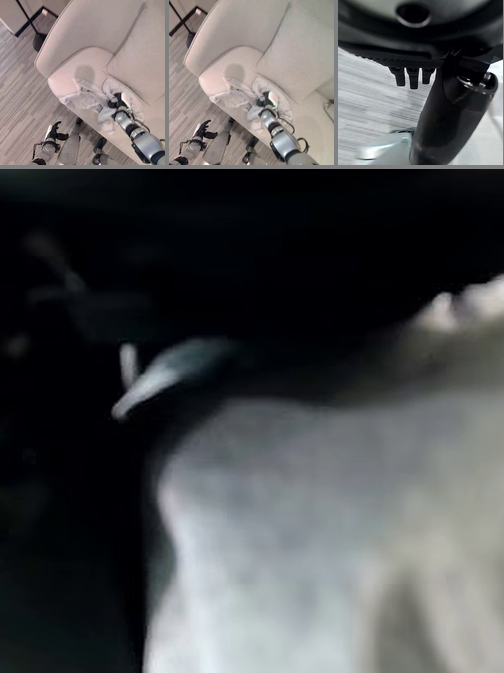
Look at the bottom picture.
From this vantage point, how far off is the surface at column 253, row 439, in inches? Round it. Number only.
3
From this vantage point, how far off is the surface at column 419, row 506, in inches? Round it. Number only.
3
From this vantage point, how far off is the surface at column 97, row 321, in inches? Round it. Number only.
3
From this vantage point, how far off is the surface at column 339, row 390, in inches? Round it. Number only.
3
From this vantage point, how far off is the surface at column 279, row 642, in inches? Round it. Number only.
3
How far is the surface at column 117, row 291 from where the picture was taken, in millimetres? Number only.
66
